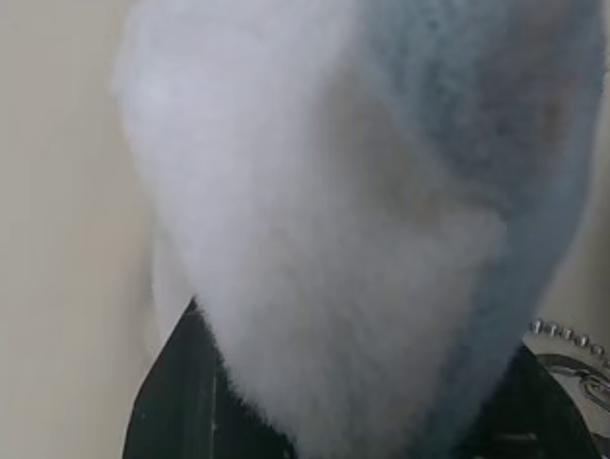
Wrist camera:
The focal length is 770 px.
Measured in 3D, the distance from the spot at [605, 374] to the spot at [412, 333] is 9 centimeters.
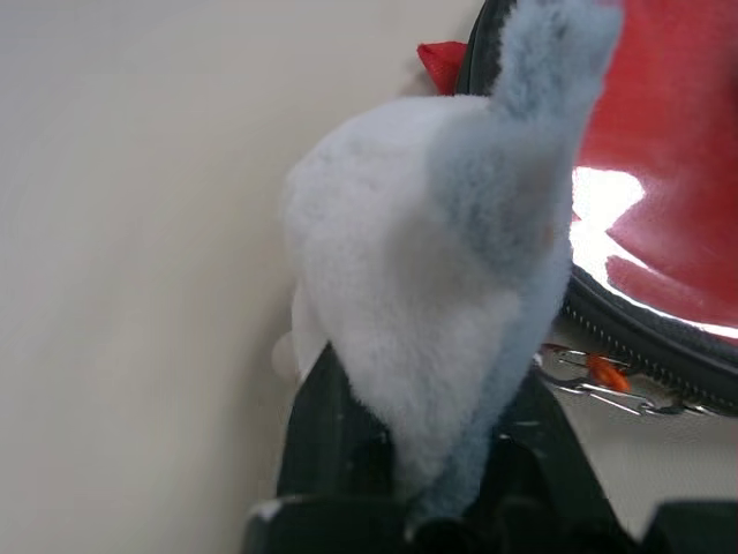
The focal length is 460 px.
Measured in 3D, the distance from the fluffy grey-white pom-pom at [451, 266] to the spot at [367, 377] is 2 centimeters.
